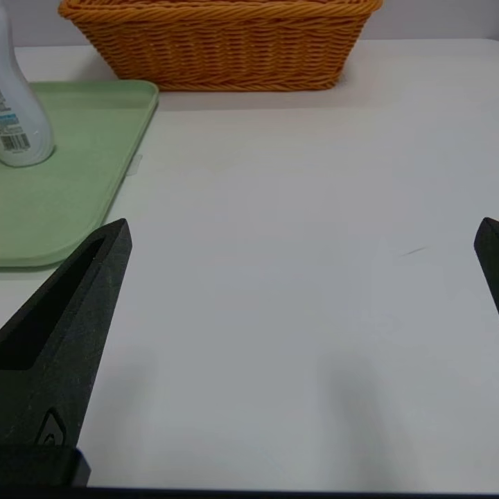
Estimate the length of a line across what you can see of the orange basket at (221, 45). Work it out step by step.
Actual span ≈ 24.4 cm
Edge pixels: (93, 46), (353, 46)
Span in the image = 353 - 93 = 260 px
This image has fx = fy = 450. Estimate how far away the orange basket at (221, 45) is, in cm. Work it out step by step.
Depth = focal length × actual span / span in the image = 450 × 24.4 / 260 = 42.2 cm
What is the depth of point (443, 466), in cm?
17.7
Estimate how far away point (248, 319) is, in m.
0.24
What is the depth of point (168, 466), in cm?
18.0
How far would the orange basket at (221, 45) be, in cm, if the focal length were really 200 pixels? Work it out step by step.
Depth = focal length × actual span / span in the image = 200 × 24.4 / 260 = 18.8 cm
